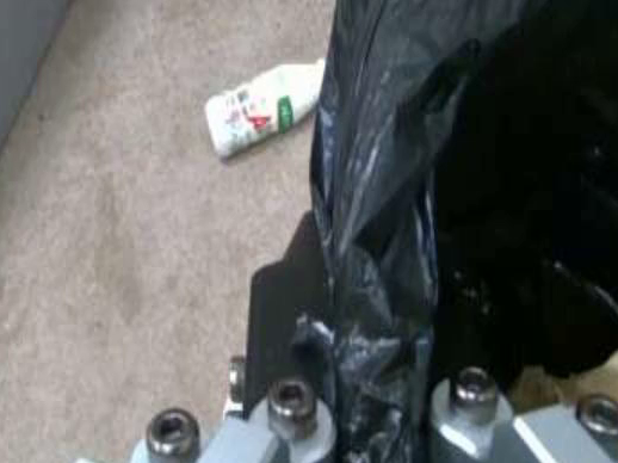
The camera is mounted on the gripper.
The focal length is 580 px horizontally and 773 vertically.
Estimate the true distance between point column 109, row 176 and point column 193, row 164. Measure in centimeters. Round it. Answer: 10 centimeters
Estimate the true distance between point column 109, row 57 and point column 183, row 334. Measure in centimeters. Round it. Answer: 36 centimeters
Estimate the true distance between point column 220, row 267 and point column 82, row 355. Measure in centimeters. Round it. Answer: 15 centimeters
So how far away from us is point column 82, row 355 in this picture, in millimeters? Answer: 548 millimeters
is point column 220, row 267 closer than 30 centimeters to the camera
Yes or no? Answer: no
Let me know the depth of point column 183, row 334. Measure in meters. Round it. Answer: 0.55 meters
